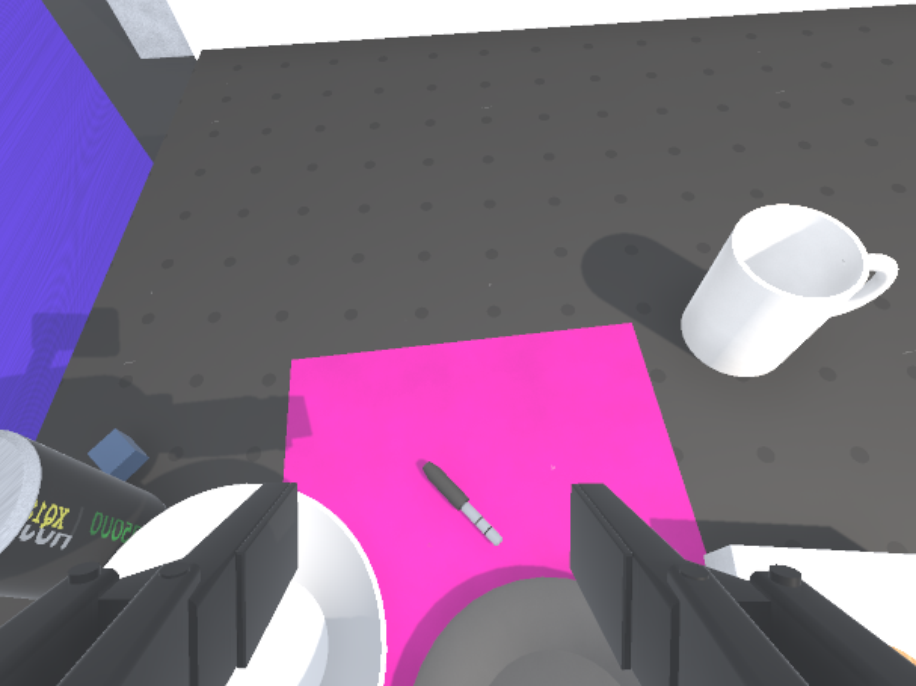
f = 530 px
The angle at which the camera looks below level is 61°.
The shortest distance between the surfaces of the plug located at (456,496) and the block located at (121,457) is 186 mm.
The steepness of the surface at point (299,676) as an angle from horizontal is 0°.
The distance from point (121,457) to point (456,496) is 216 mm.
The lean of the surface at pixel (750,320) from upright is 0°.
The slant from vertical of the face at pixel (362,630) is 36°.
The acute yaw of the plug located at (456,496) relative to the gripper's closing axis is 47°.
